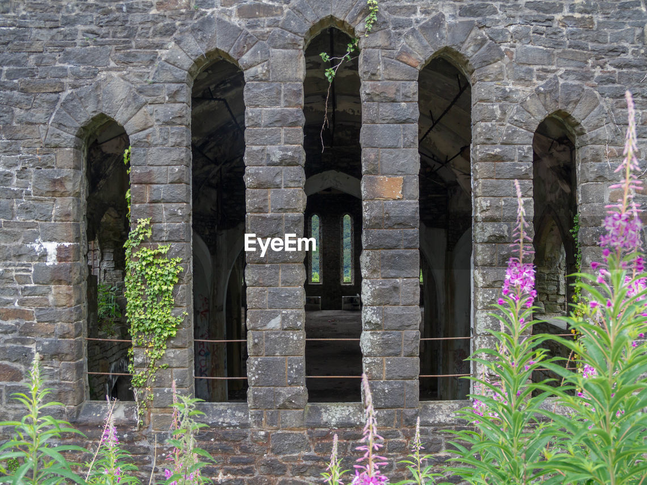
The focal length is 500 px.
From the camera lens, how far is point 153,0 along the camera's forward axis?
4869mm

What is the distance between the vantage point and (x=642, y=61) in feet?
15.9

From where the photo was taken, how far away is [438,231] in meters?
9.80

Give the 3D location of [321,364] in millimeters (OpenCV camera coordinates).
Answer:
(-55, 3129, 12724)

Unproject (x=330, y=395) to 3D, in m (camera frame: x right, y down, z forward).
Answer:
(0.15, 3.04, 9.89)

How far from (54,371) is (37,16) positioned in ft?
11.4

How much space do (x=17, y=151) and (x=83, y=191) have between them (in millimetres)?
703

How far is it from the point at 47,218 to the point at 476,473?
456 centimetres

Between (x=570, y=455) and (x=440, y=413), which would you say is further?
(x=440, y=413)

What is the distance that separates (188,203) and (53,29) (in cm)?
214

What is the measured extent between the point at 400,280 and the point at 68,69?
3835mm

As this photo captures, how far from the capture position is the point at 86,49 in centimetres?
491

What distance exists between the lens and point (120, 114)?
16.0ft

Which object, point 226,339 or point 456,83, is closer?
point 456,83

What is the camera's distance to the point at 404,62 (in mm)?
4786

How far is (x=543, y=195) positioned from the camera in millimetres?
7845

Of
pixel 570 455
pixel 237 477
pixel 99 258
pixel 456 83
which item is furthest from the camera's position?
pixel 99 258

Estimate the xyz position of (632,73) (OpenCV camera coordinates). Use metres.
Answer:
(3.05, -1.67, 4.83)

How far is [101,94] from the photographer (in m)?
4.90

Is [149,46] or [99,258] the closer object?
[149,46]

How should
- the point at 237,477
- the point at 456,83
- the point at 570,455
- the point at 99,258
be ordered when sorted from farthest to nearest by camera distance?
1. the point at 99,258
2. the point at 456,83
3. the point at 237,477
4. the point at 570,455

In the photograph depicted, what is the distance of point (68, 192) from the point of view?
4.97 meters

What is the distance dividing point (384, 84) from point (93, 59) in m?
2.84
